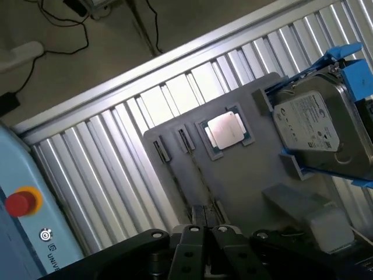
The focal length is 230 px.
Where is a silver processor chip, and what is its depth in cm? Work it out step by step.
Position in the image: (227, 130)
Edge pixels: (208, 138), (242, 122)
Apparent span = √((242 − 208)² + (138 − 122)²) = 38 px
Actual span ≈ 5.0 cm
Depth = focal length × actual span / apparent span = 230 × 5.0 / 38 = 30.3 cm
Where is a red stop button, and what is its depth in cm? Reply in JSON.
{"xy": [20, 202], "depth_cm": 26.9}
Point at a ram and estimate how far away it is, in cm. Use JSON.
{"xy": [187, 166], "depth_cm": 31.9}
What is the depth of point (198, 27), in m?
1.125
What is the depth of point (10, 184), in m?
0.287
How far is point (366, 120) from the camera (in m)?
0.170
